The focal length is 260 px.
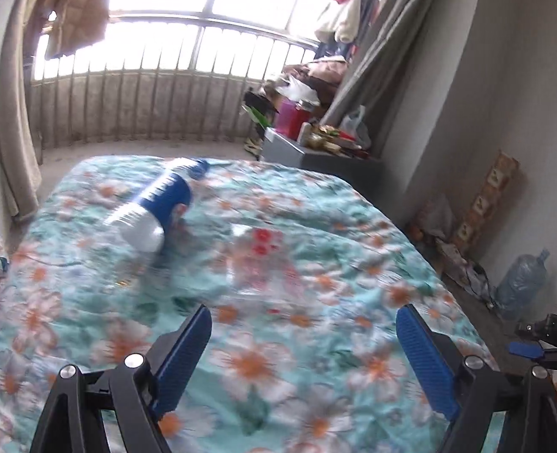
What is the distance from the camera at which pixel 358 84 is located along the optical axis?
1.250 m

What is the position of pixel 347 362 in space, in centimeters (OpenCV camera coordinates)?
(6.2, 12.5, 21.2)

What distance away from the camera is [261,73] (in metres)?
1.995

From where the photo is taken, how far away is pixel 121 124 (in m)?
1.754

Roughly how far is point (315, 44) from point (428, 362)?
251.1 cm

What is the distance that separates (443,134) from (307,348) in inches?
56.90

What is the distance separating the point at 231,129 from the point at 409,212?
5.401 feet

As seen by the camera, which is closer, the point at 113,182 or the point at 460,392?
the point at 460,392

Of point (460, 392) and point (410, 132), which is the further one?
point (410, 132)

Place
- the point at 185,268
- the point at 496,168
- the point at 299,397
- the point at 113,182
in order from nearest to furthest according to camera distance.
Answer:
the point at 299,397, the point at 185,268, the point at 113,182, the point at 496,168

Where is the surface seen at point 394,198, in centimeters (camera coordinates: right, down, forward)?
(66.3, -16.8, 139.5)

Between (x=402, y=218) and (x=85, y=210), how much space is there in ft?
5.074

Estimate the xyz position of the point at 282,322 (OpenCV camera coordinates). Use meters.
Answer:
(0.002, 0.091, 0.235)

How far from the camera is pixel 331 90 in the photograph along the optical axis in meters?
1.499

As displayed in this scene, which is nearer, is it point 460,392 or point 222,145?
point 460,392

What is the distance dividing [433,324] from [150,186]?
369 mm

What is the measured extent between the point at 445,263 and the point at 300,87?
134.8 centimetres

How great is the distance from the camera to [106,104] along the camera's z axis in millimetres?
1591

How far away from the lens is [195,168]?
0.354 meters

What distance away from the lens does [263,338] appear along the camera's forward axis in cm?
21.6

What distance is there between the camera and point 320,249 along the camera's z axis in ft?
1.123

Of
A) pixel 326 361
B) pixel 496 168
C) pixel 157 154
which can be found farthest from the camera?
pixel 157 154

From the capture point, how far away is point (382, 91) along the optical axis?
1280 mm
